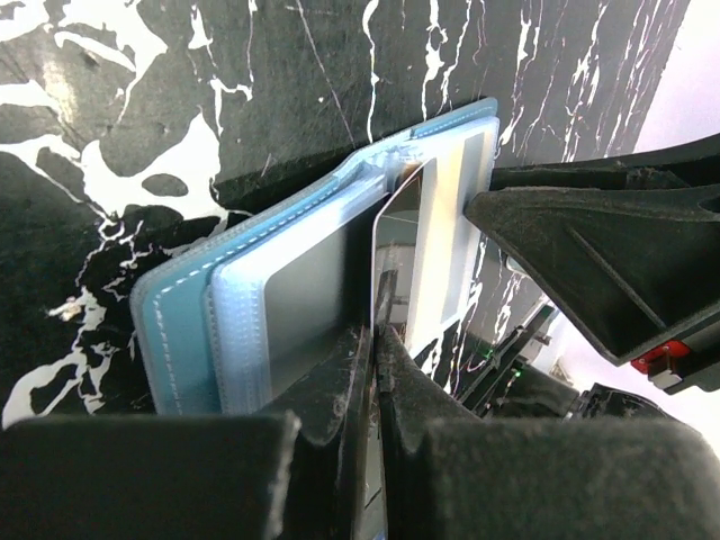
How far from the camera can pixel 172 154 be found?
9.6 centimetres

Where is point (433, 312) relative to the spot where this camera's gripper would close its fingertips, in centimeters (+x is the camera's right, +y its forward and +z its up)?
(2.7, 5.1, 0.2)

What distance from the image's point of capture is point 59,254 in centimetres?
8.7

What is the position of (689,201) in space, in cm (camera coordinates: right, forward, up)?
(10.0, 14.2, 2.1)

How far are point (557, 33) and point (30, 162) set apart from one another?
8.53 inches

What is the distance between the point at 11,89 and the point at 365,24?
0.08m

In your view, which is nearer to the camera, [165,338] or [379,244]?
[165,338]

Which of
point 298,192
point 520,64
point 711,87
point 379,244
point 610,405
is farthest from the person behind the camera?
point 711,87

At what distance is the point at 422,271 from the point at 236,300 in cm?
9.1

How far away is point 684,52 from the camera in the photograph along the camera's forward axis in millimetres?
443

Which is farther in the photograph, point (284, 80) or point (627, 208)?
point (627, 208)

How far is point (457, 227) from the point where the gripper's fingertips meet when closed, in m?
0.06

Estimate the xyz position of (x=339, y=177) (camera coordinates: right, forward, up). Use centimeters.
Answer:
(-0.5, 12.7, 2.4)

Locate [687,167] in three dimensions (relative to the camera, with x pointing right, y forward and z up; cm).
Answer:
(11.5, 16.5, 3.6)

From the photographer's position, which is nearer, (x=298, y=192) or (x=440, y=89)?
(x=298, y=192)

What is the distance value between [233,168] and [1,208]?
4.4 cm

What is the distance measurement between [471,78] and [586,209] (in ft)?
0.20

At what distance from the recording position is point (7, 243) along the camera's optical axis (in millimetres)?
80

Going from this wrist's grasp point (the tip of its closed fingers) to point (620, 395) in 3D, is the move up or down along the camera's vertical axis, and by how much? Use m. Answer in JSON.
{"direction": "down", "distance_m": 0.078}

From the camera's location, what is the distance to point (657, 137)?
49.2 centimetres

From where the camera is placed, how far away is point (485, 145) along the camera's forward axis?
0.18 meters

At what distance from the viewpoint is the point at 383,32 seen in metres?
0.13

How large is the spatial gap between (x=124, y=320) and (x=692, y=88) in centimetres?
54.3

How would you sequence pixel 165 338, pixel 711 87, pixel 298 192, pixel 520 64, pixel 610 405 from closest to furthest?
pixel 165 338 < pixel 298 192 < pixel 520 64 < pixel 610 405 < pixel 711 87

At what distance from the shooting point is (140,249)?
3.88 inches

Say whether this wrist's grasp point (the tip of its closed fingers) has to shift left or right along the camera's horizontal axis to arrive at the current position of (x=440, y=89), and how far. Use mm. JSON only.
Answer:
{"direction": "right", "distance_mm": 23}

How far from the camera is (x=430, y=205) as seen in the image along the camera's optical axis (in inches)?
6.35
